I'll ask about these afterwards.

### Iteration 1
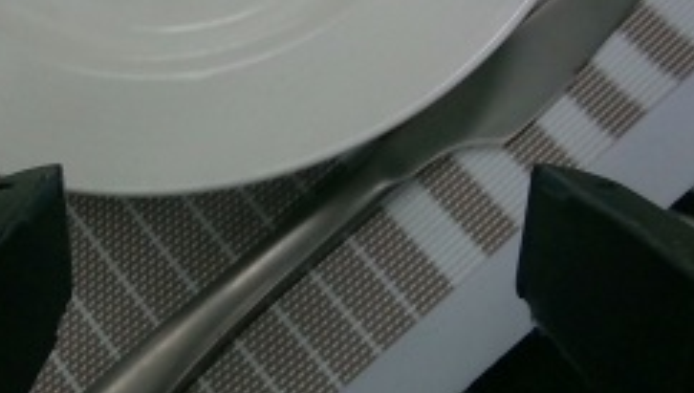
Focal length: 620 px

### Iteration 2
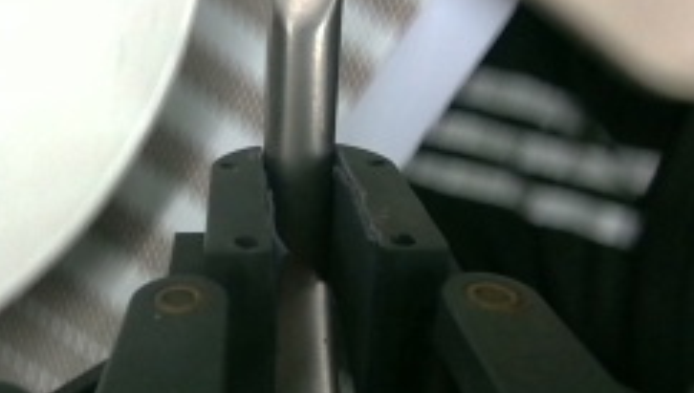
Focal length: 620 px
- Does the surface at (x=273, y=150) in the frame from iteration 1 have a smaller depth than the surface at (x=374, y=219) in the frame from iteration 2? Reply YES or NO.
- NO
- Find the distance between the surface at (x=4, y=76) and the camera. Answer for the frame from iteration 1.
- approximately 0.137 m
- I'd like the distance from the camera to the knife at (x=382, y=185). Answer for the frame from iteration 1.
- approximately 0.170 m
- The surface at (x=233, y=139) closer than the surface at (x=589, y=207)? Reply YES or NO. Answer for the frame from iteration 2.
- YES
